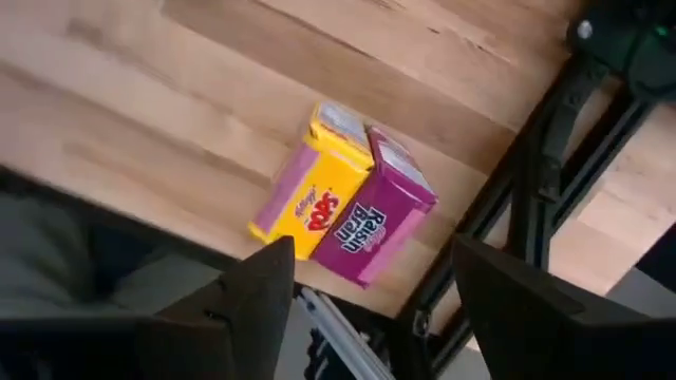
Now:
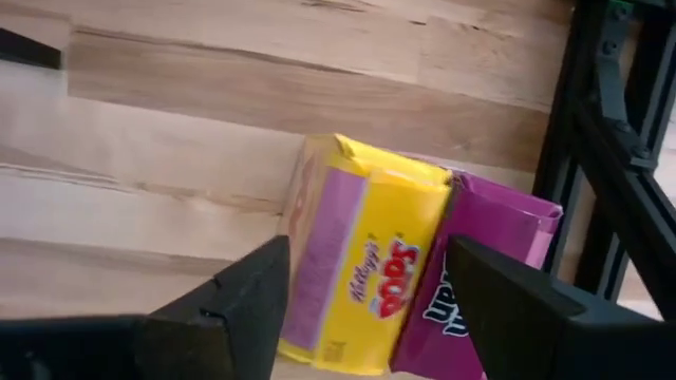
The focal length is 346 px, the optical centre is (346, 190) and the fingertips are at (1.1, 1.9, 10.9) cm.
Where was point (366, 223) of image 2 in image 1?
[313, 177]
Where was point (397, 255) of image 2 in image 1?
[326, 200]
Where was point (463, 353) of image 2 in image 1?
[353, 263]
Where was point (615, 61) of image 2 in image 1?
[575, 111]
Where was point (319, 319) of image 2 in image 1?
[275, 219]
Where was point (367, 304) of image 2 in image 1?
[302, 220]
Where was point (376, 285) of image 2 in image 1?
[310, 212]
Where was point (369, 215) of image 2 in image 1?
[315, 173]
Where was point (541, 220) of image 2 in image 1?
[418, 203]
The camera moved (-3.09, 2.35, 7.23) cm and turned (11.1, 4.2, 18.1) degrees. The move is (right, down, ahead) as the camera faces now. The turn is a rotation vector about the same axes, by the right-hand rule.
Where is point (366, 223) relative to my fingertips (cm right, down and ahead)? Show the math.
Match in image 1: (313, 177)
Lens distortion: small
Without the rotation = (313, 177) rotated by (-11.1, -4.2, -18.1) degrees = (295, 259)
Parallax in x = 295 - 366 = -71 px
Pixels from centre = 295 - 346 = -51 px
Depth = (focal length * move right - pixels from centre * move ahead) / parallax = (346 * (-3.09) - (-51) * 7.23) / (-71) = (-1069.14 - (-368.73)) / (-71) = -700.41 / (-71) = 9.9 cm
Right of the camera = (x - centre x) * depth / focal length = (366 - 346) * 9.9 / 346 = 0.6 cm
Down from the camera = (y - centre y) * depth / focal length = (223 - 190) * 9.9 / 346 = 0.9 cm
From the fingertips = (right, down, depth) - fingertips = (0.6, 0.9, 9.9) - (1.1, 1.9, 10.9) = (-0.5, -1.0, -1.0) cm
Is that point where the fingertips would close? maybe
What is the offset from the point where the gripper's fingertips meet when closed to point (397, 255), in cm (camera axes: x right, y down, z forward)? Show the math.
Match in image 1: (326, 200)
Lens distortion: small
Without the rotation = (326, 200) rotated by (-11.1, -4.2, -18.1) degrees = (315, 278)
Parallax in x = 315 - 397 = -82 px
Pixels from centre = 315 - 346 = -31 px
Depth = (focal length * move right - pixels from centre * move ahead) / parallax = (346 * (-3.09) - (-31) * 7.23) / (-82) = (-1069.14 - (-224.13)) / (-82) = -845.01 / (-82) = 10.3 cm
Right of the camera = (x - centre x) * depth / focal length = (397 - 346) * 10.3 / 346 = 1.5 cm
Down from the camera = (y - centre y) * depth / focal length = (255 - 190) * 10.3 / 346 = 1.9 cm
From the fingertips = (right, down, depth) - fingertips = (1.5, 1.9, 10.3) - (1.1, 1.9, 10.9) = (0.4, 0.0, -0.6) cm
Is that point where the fingertips would close? yes
